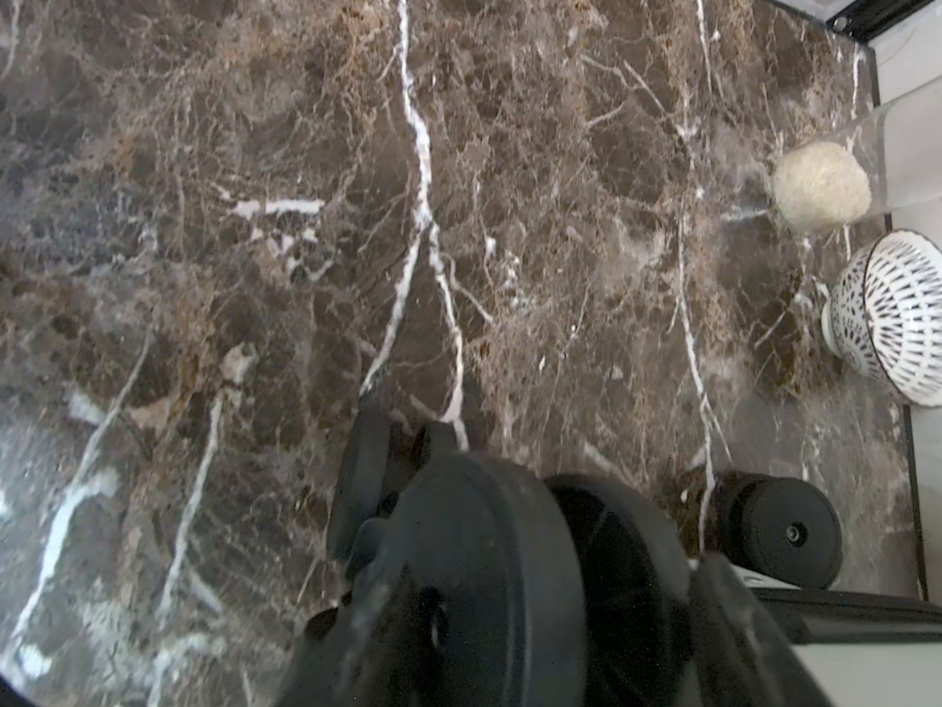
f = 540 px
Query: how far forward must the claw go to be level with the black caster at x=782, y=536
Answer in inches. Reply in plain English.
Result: The fingertips would draw level with the black caster at x=782, y=536 after a forward move of 6.2 in.
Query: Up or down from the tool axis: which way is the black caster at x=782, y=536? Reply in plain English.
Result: For pointing at the black caster at x=782, y=536, the required vertical shift in the gripper's own frame is down.
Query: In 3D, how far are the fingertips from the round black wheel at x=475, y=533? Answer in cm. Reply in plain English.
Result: From the end effector fingertips to the round black wheel at x=475, y=533 it is 2.0 cm.
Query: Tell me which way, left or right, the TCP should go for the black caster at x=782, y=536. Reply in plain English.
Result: The lateral correction needed for the black caster at x=782, y=536 is to the right.
